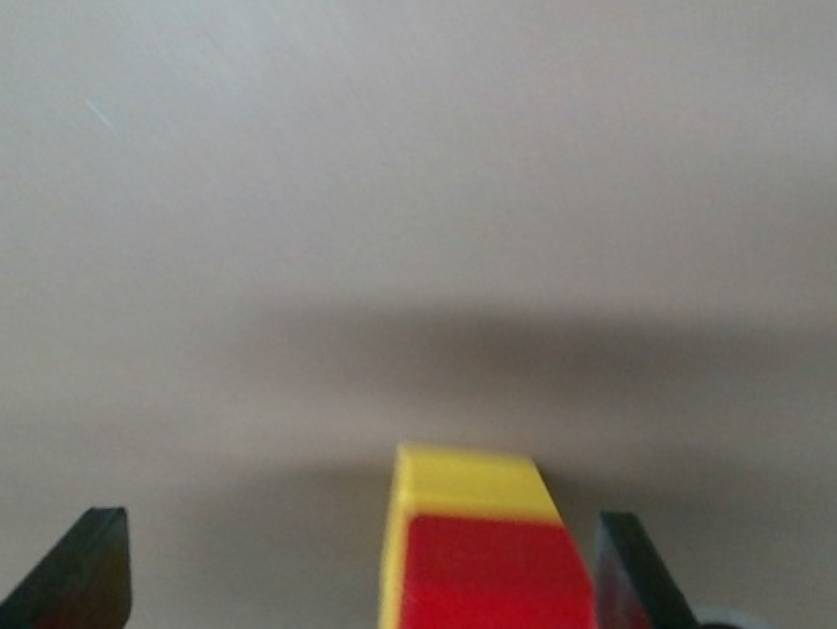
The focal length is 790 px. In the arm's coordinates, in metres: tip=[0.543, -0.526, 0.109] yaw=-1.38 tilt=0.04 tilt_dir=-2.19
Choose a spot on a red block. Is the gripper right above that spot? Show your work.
Red block: at (495, 613)
Going straight down, the gripper lands at: (376, 367)
Gap right in the image: about 0.029 m
Gap up in the image: about -0.033 m
Image right, in the arm's axes = (cos(yaw), sin(yaw)) = (cos(-1.38), sin(-1.38)) = (0.190, -0.982)
Image up, in the arm's axes = (-sin(yaw), cos(yaw)) = (0.982, 0.190)
Move = gap right * image right + gap up * image up = 0.029 * (0.190, -0.982) + (-0.033) * (0.982, 0.190) = (-0.027, -0.035) m
Target = tip + move = (0.543, -0.526) + (-0.027, -0.035) = (0.516, -0.561) m
Length of the move = sqrt((-0.027)^2 + (-0.035)^2) = 0.044 m
Lined up (within 0.02 m)? 0.044 >= 0.02, so no
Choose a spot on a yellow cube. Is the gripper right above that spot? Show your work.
Yellow cube: at (460, 493)
Going straight down, the gripper lands at: (376, 367)
Gap right in the image: about 0.026 m
Gap up in the image: about -0.029 m
Image right, in the arm's axes = (cos(yaw), sin(yaw)) = (cos(-1.38), sin(-1.38)) = (0.190, -0.982)
Image up, in the arm's axes = (-sin(yaw), cos(yaw)) = (0.982, 0.190)
Move = gap right * image right + gap up * image up = 0.026 * (0.190, -0.982) + (-0.029) * (0.982, 0.190) = (-0.024, -0.031) m
Target = tip + move = (0.543, -0.526) + (-0.024, -0.031) = (0.519, -0.557) m
Length of the move = sqrt((-0.024)^2 + (-0.031)^2) = 0.039 m
Lined up (within 0.02 m)? 0.039 >= 0.02, so no
